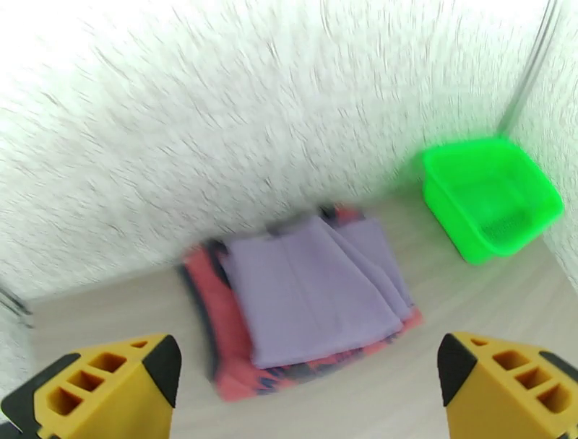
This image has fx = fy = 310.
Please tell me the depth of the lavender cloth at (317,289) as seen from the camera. 0.401 m.
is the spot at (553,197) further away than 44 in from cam no
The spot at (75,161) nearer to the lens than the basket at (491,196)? yes
